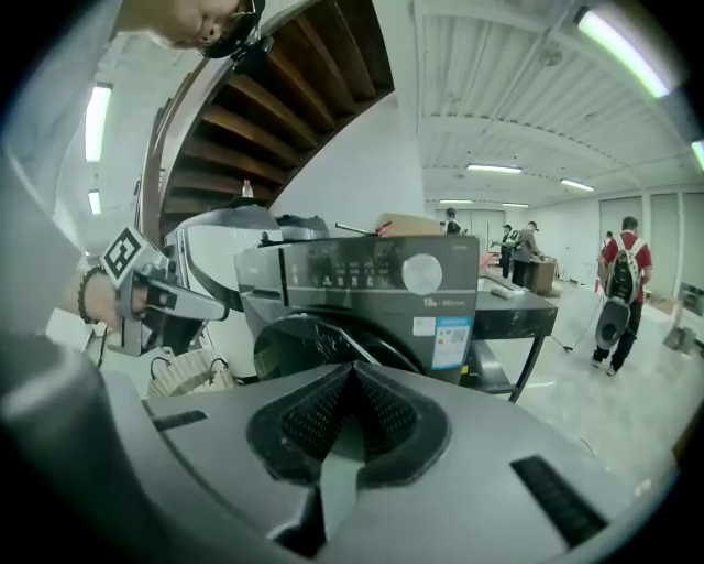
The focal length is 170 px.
Depth of the round knob at (419,273) from the viewer? Round it. Answer: 26 centimeters
distance from the round knob at (419,273) to the surface at (402,208)? Round it. Answer: 157 centimeters
please estimate depth for the blue-and-white sticker at (448,339)
Round it. Answer: 28 centimeters
